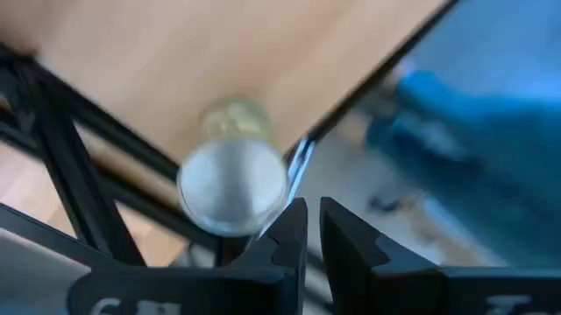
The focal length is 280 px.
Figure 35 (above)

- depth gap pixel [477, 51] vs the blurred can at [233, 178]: 0.876m
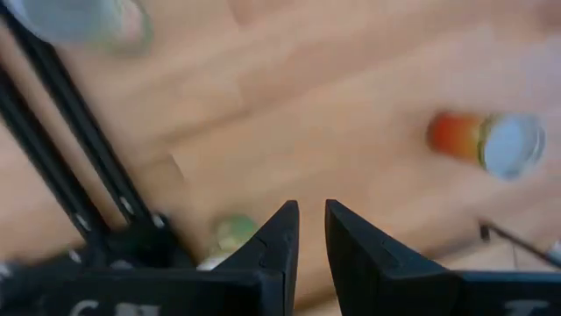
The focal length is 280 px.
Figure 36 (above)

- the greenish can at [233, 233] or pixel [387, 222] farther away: pixel [387, 222]
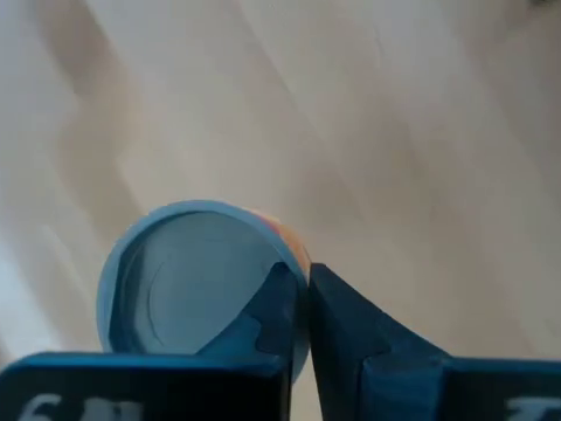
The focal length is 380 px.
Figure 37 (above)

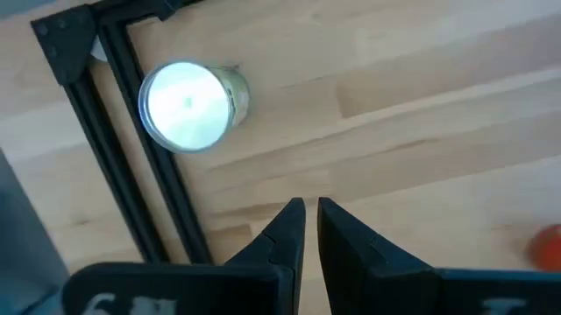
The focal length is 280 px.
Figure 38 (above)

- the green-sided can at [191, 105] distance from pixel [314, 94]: 0.135m
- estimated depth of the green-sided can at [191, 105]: 0.202m
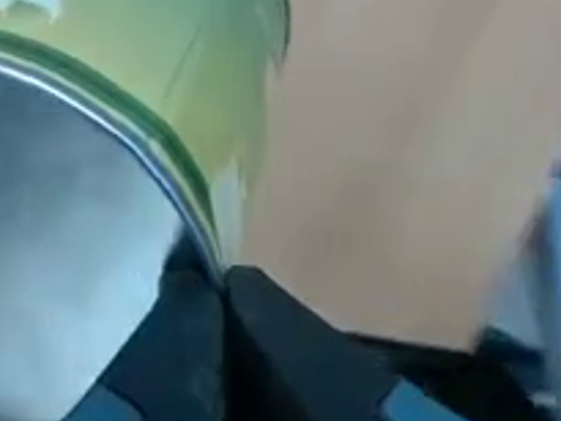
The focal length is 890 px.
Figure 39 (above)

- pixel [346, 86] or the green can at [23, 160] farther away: pixel [346, 86]
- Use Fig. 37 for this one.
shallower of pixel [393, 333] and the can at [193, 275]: pixel [393, 333]
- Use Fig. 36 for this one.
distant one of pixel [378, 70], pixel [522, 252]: pixel [522, 252]
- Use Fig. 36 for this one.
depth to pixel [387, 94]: 0.355m
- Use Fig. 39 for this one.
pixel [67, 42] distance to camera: 0.099m
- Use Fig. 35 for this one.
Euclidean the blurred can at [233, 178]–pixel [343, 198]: 1.169m
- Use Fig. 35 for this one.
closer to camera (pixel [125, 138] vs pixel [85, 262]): pixel [85, 262]
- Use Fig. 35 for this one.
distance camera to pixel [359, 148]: 1.194m
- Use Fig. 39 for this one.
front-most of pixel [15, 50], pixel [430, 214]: pixel [15, 50]
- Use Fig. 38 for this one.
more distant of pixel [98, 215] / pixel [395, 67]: pixel [98, 215]
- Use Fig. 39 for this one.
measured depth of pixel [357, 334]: 0.373m
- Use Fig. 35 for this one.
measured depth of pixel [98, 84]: 0.227m
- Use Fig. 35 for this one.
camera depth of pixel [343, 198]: 1.291m
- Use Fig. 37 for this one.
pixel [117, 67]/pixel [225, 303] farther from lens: pixel [117, 67]
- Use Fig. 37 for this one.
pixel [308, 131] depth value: 0.236m
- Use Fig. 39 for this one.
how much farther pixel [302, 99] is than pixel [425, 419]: 0.241m
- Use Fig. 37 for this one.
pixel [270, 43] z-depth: 0.234m
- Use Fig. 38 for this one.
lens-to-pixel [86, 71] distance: 0.285m
